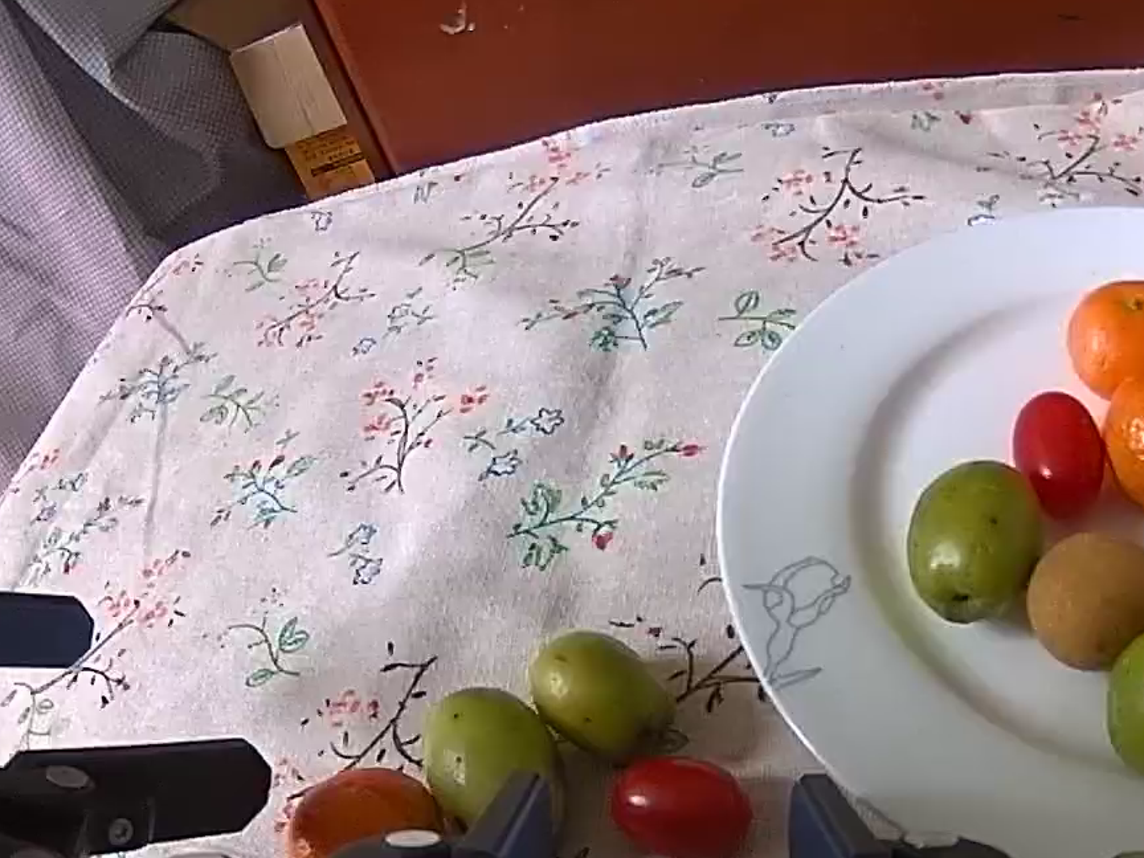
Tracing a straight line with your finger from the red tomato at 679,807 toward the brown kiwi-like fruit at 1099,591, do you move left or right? right
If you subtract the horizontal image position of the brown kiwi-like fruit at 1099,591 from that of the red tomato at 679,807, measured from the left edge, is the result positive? no
